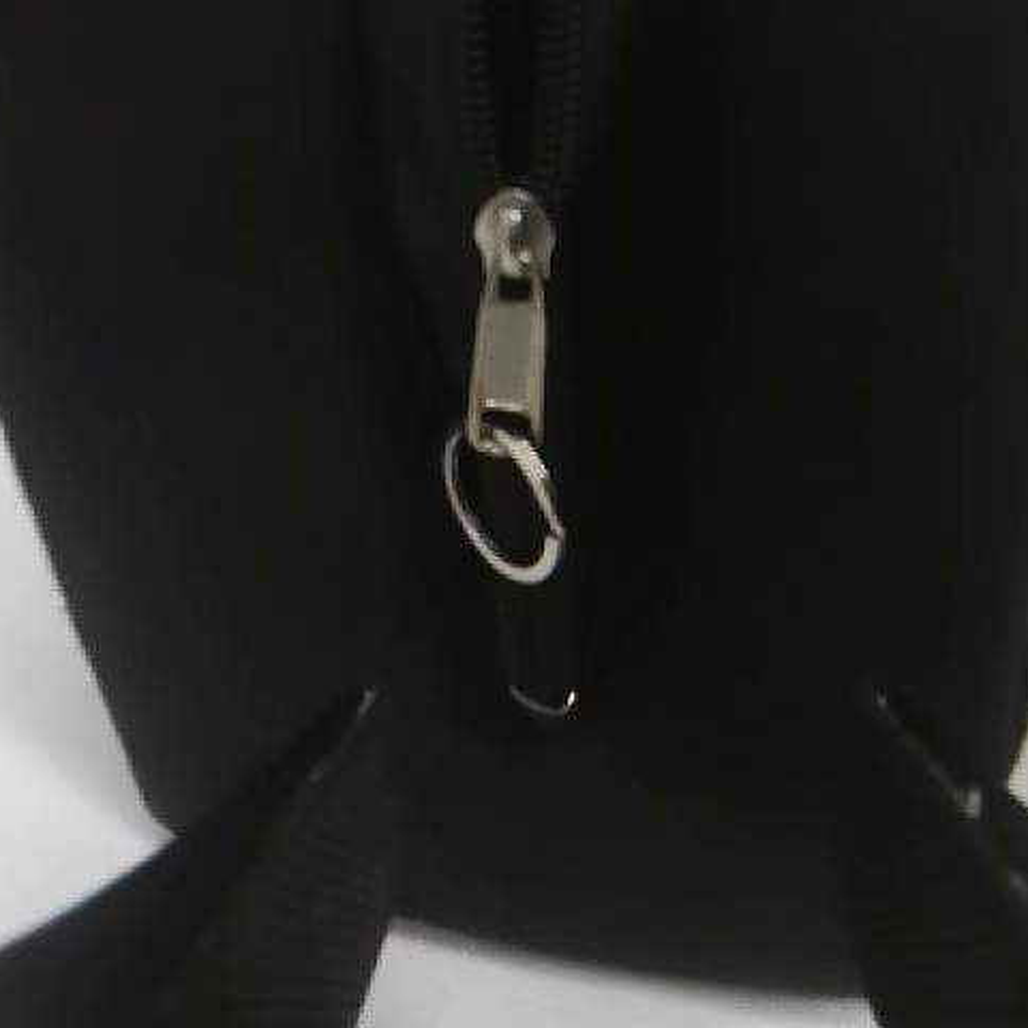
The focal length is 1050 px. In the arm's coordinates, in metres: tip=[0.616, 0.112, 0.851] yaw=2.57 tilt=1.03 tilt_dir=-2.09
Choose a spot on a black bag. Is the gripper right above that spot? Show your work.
Black bag: at (812, 386)
Spot straight below the gripper: (654, 959)
Offset right in the image ≈ 0.025 m
Offset up in the image ≈ 0.040 m
Image right, in the arm's axes = (cos(yaw), sin(yaw)) = (cos(2.57), sin(2.57)) = (-0.841, 0.541)
Image up, in the arm's axes = (-sin(yaw), cos(yaw)) = (-0.541, -0.841)
Move = offset right × image right + offset up × image up = 0.025 × (-0.841, 0.541) + 0.040 × (-0.541, -0.841) = (-0.043, -0.020) m
New position = tip + move = (0.616, 0.112) + (-0.043, -0.020) = (0.573, 0.092) m
Distance to move = √((-0.043)² + (-0.020)²) = 0.047 m
Lined up (within 0.02 m)? 0.047 ≥ 0.02, so no
